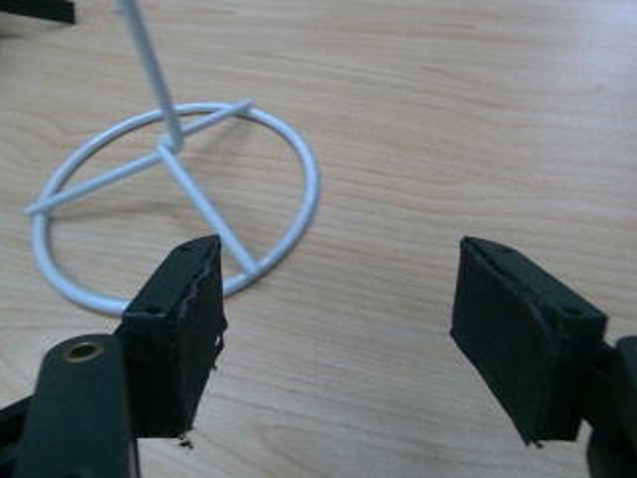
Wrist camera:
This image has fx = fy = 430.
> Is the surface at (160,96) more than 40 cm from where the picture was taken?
no
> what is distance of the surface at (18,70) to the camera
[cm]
Around 29.1 cm.
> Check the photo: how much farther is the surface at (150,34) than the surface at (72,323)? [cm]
My estimate is 14.5 cm.
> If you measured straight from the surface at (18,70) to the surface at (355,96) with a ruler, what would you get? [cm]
Estimated: 23.7 cm.
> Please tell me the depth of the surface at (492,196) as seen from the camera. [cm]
Looks like 19.3 cm.
